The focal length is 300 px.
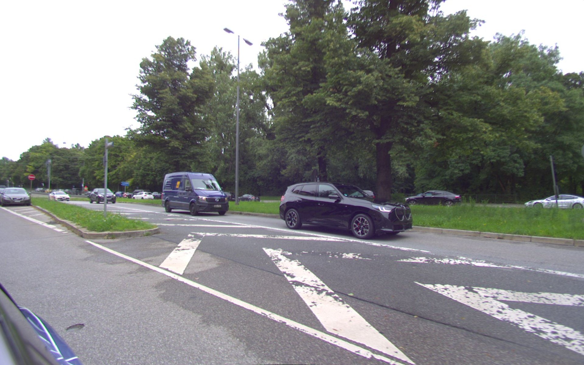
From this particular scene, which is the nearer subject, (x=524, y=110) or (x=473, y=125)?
(x=473, y=125)

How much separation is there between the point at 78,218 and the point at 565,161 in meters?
43.7

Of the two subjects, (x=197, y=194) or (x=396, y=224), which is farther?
(x=197, y=194)

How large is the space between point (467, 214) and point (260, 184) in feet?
152

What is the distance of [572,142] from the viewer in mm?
31795

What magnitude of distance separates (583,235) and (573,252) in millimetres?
1583

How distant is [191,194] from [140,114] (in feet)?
45.8

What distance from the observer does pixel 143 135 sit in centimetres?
2834

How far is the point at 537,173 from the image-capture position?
35668 millimetres

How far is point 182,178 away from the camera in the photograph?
59.7 ft

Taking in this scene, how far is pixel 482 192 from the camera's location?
1528 inches

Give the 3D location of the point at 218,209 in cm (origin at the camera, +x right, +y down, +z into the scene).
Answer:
(-402, 156, 1764)

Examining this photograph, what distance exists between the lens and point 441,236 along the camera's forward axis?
366 inches

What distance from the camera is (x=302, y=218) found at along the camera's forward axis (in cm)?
1092

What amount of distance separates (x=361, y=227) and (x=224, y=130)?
48.9 m

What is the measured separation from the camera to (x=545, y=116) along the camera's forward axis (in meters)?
12.3

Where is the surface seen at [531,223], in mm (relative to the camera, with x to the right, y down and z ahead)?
(8320, 1390, 10348)

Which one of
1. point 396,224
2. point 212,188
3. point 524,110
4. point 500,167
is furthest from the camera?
point 500,167

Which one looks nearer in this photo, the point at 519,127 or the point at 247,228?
the point at 247,228

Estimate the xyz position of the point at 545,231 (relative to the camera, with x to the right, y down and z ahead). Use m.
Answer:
(7.27, 1.39, 8.56)

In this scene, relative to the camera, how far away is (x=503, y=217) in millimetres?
12196

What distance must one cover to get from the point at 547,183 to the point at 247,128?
49.6 meters

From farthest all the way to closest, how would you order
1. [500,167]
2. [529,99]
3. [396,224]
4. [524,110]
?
[500,167], [524,110], [529,99], [396,224]
